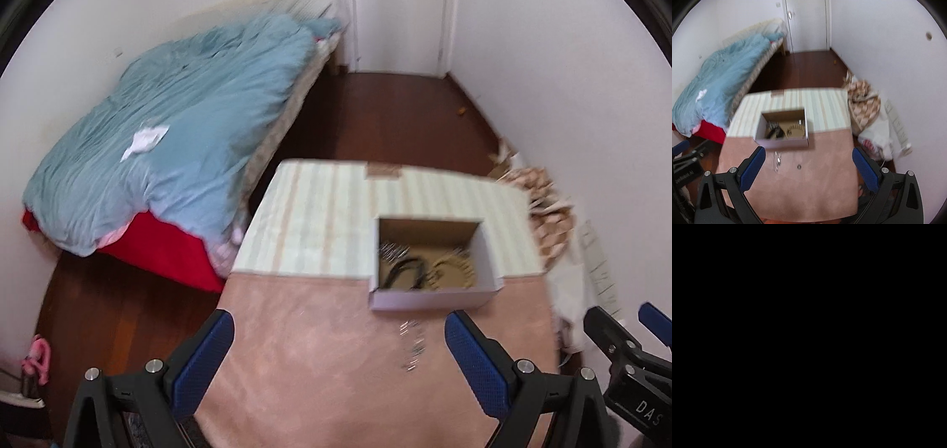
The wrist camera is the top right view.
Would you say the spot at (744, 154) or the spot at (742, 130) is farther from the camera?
the spot at (742, 130)

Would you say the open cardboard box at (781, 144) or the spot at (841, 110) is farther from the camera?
the spot at (841, 110)

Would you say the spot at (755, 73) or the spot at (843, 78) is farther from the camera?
the spot at (843, 78)

